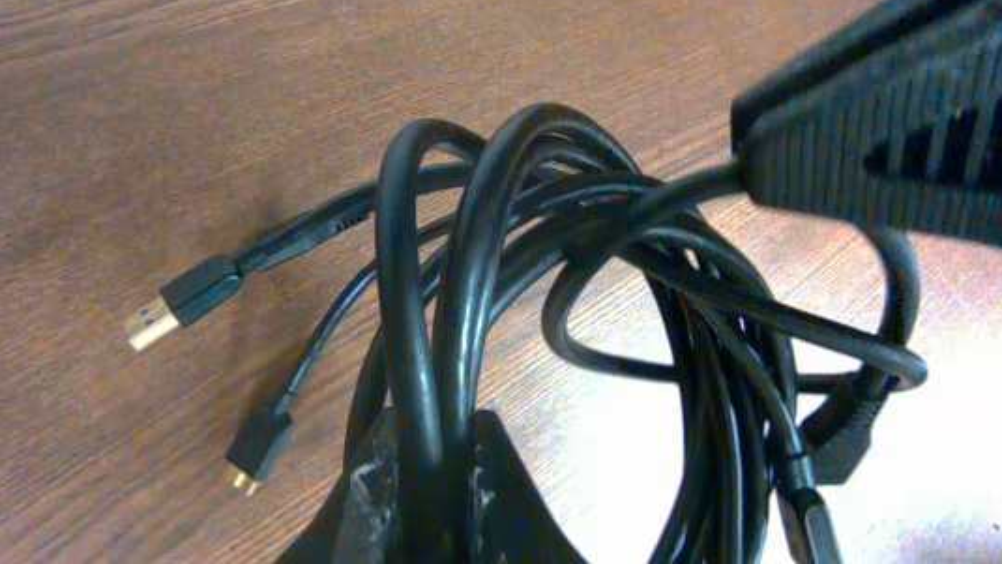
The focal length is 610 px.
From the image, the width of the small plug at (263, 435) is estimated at 1.6 cm.
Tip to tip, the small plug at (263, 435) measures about 2.8 cm.
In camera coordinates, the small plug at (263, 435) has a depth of 20.6 cm.
